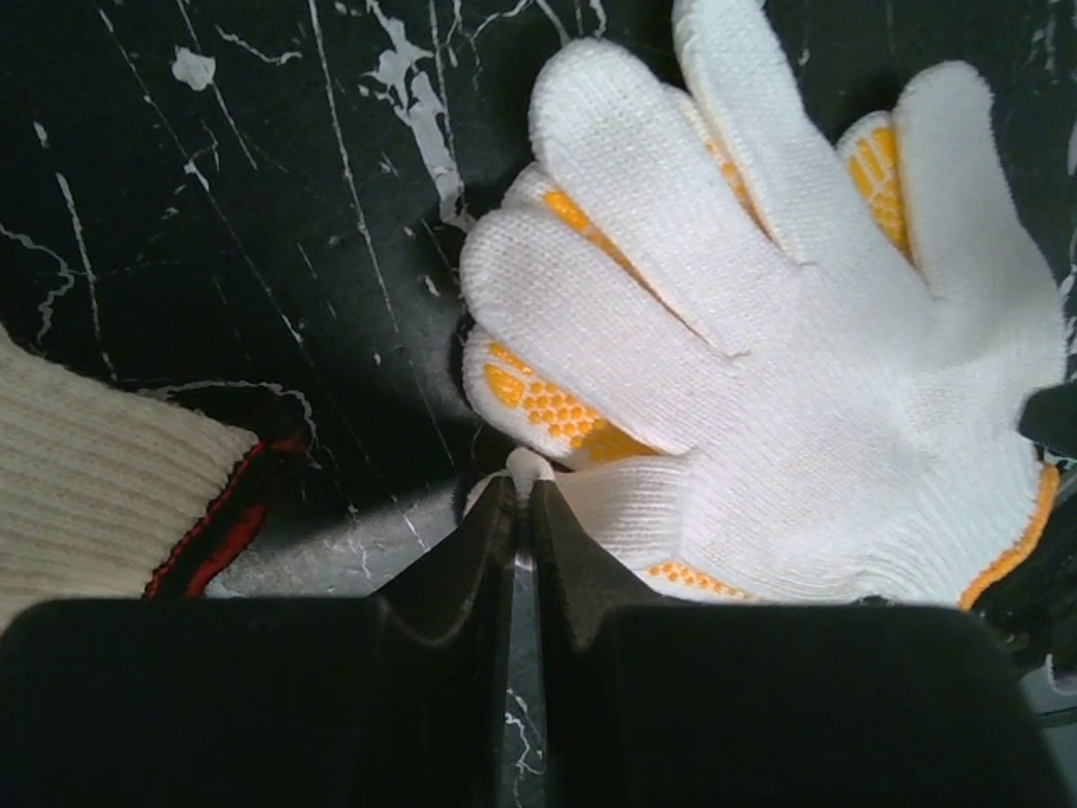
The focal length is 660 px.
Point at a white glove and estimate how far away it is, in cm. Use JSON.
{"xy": [828, 394], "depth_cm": 18.1}
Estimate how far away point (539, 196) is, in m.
0.14
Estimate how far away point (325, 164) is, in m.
0.12
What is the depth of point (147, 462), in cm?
11.1
